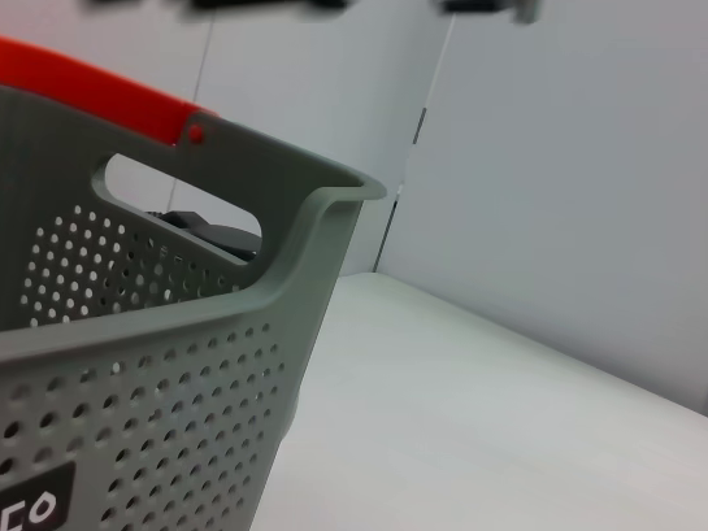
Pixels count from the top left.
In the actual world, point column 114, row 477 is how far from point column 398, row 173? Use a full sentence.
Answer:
Point column 398, row 173 lies at a distance from point column 114, row 477 of about 0.72 m.
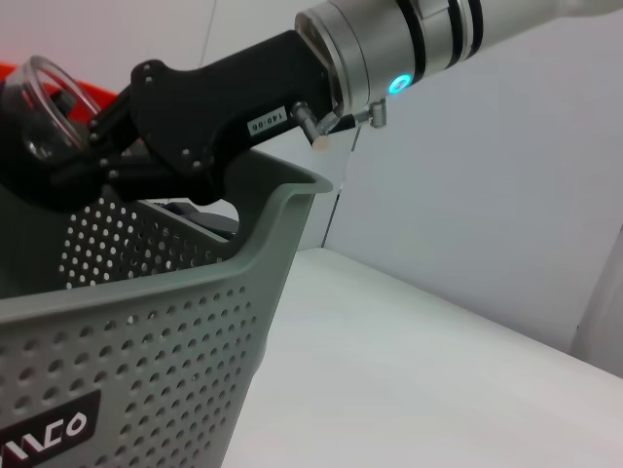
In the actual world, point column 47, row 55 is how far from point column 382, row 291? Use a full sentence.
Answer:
Point column 382, row 291 lies at a distance from point column 47, row 55 of about 0.54 m.
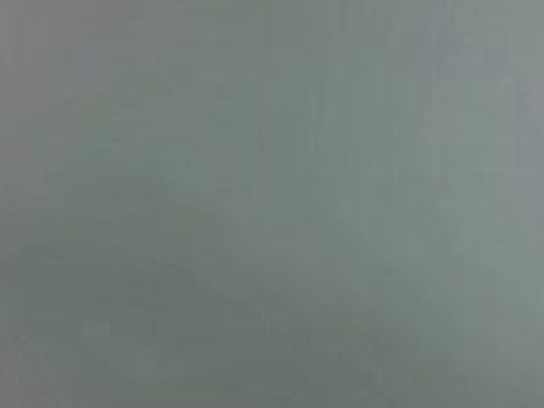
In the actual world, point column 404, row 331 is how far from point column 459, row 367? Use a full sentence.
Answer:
Point column 459, row 367 lies at a distance from point column 404, row 331 of about 0.01 m.
